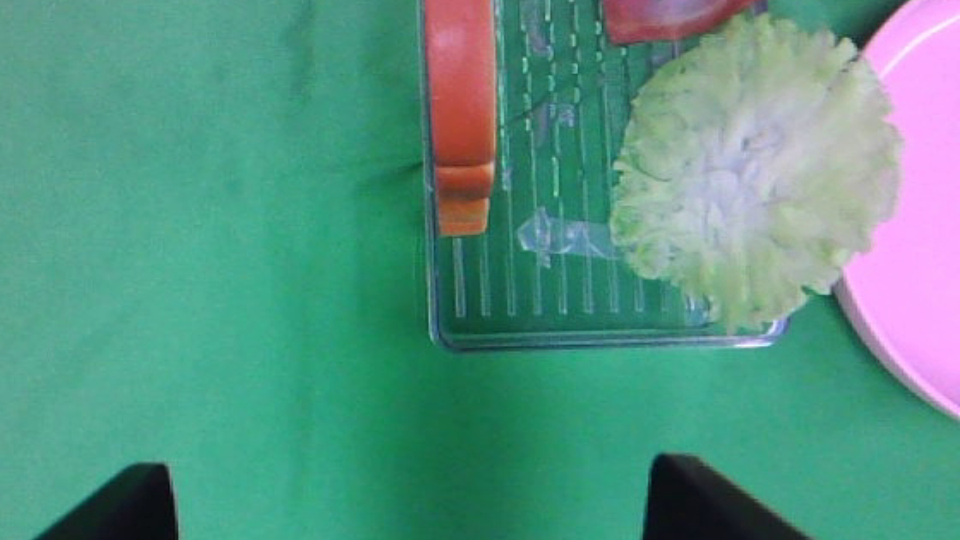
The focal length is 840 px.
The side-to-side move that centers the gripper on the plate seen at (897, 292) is 212 millimeters to the right.
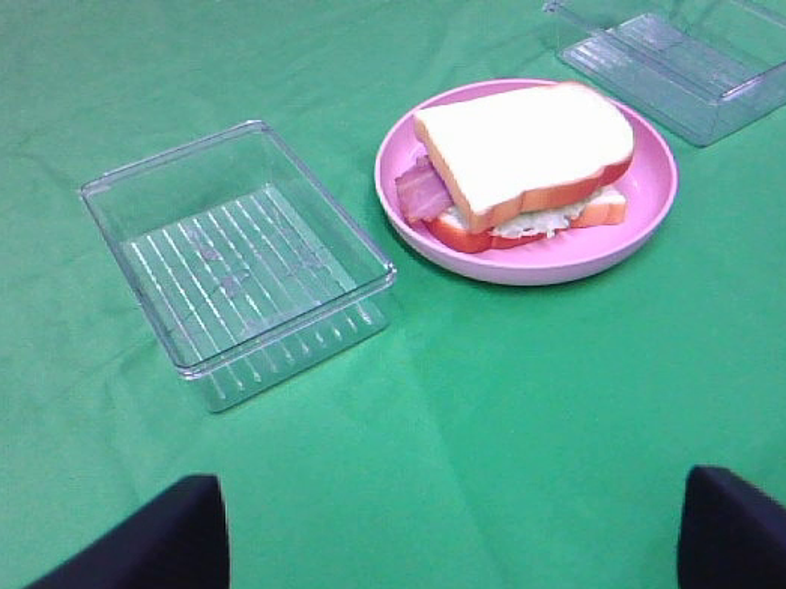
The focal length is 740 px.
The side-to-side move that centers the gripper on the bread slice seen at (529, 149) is 59 millimeters to the right.
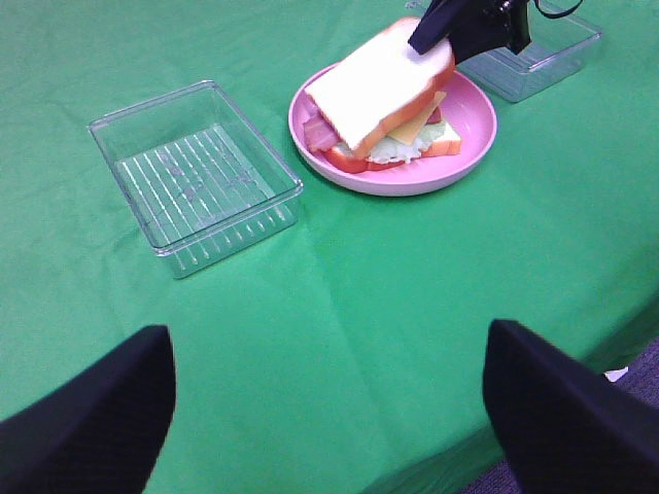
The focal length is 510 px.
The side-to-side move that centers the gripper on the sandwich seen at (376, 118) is 50 millimeters to the right.
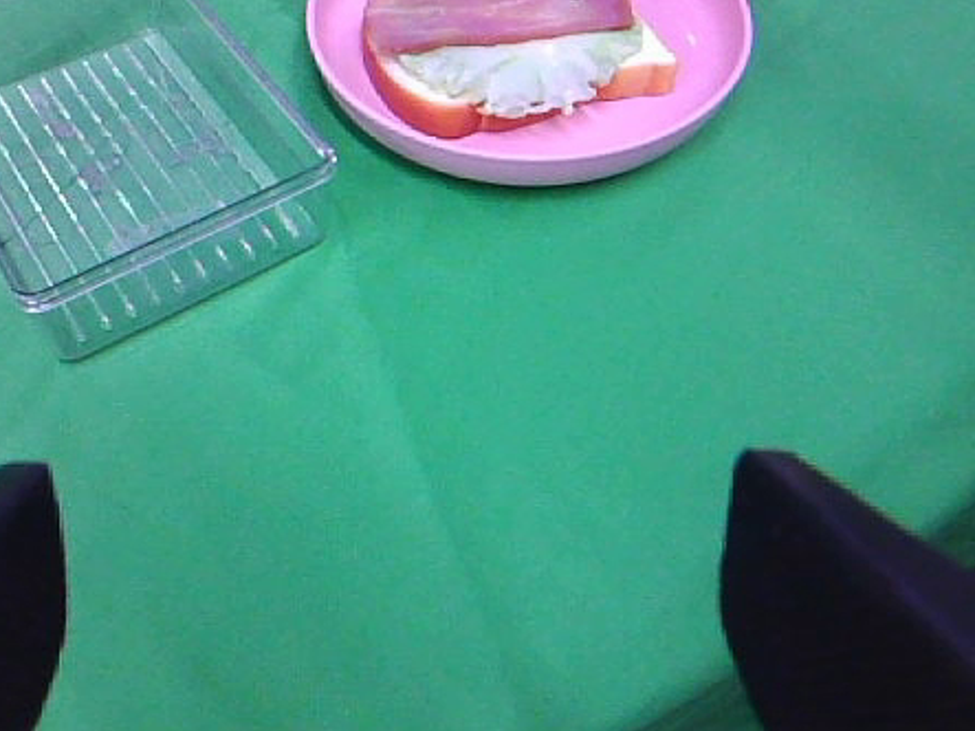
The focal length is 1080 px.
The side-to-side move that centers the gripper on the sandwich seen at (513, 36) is 64 millimeters to the right.
